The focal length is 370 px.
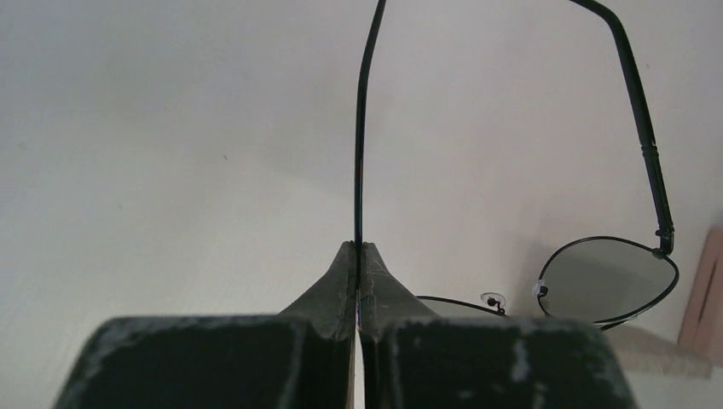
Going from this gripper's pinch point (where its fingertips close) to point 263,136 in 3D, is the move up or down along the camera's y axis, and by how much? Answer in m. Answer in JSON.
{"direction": "up", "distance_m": 0.060}

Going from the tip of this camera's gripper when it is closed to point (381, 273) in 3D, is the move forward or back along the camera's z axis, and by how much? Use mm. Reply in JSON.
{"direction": "back", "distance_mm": 42}

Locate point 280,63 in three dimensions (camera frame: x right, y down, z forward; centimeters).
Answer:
(-5.1, -8.7, 22.1)

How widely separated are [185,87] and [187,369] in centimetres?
20.7

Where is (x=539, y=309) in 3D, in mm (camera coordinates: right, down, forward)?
(162, 94, 338)

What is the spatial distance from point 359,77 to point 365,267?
0.551 ft

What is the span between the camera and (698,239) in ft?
1.452

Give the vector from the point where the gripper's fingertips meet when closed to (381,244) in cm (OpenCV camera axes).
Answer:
(1.4, 0.9, 11.3)

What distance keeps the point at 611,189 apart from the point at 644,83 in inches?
4.48

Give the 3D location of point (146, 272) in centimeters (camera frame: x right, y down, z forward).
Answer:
(-12.1, 3.6, 20.3)

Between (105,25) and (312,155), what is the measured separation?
125 mm

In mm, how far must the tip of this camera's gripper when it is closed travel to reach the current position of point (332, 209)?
99

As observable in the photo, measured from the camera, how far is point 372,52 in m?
0.244

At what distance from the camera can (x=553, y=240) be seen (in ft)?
1.103

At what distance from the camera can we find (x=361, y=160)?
9.79 inches

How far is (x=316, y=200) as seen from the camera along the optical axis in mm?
240

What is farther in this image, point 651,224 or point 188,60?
point 651,224

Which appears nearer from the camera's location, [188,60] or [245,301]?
[188,60]

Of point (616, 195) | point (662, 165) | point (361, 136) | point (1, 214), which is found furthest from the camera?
point (662, 165)

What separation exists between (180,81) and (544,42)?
11.13 inches

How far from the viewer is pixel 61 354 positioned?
19.0cm

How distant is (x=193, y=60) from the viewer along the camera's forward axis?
202 mm

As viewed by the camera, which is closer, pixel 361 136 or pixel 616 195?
pixel 361 136

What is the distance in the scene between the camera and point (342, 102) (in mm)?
240

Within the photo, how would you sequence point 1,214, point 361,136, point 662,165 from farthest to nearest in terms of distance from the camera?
point 662,165 → point 361,136 → point 1,214

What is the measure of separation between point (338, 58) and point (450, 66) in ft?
0.290

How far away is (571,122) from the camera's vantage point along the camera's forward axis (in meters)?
0.330
